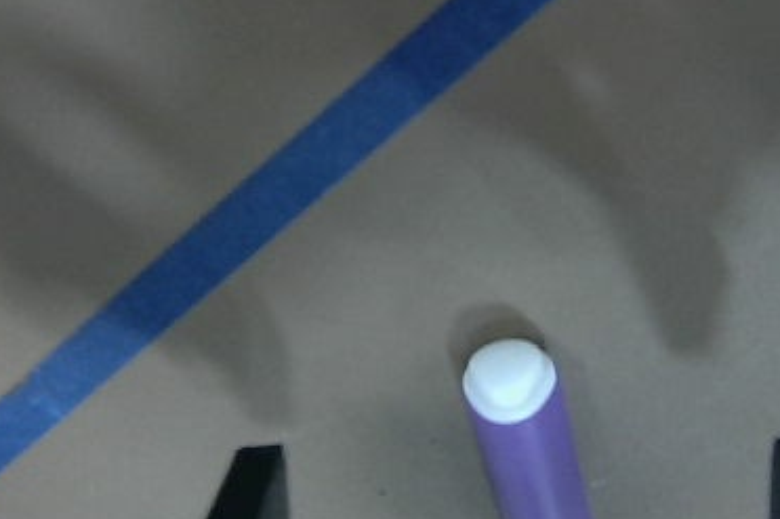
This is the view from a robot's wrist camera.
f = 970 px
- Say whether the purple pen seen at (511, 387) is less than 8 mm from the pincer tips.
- no
